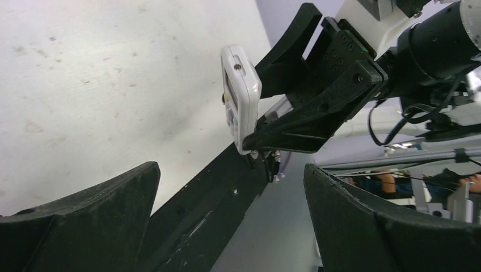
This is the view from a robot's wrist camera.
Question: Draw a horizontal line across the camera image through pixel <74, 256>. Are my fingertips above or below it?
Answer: above

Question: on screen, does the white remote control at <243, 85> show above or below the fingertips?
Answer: above

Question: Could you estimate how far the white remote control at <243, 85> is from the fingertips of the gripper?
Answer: 54 mm

